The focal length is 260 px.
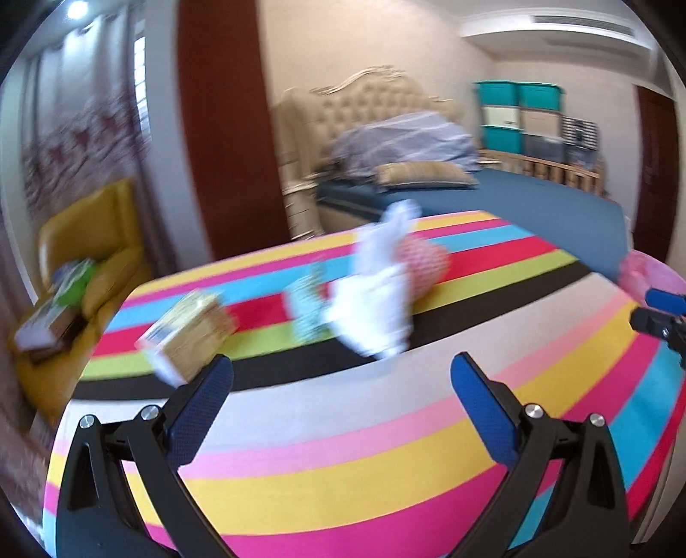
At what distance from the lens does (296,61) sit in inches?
59.73

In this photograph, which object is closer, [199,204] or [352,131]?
[199,204]

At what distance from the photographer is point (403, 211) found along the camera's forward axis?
21.3 cm

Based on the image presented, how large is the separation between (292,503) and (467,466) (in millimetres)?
112

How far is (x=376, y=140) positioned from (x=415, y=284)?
5.252 feet

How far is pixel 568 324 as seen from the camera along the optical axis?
206mm

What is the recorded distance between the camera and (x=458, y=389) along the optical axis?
0.325ft

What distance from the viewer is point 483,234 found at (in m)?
0.420

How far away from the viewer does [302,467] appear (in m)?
0.141

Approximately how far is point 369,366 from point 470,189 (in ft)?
4.511

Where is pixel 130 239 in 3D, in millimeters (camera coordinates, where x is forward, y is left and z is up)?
(1130, 1213, 239)

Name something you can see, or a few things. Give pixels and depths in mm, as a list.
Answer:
- striped table (343, 429): 165 mm
- bed (557, 210): 910 mm

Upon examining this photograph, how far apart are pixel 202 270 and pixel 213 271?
0.108ft

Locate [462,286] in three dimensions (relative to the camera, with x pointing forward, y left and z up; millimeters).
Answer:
(295, -142, -7)

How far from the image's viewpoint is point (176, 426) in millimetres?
59

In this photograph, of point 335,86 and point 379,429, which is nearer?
point 379,429

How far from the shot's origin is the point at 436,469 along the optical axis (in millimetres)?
128

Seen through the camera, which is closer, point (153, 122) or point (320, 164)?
point (153, 122)
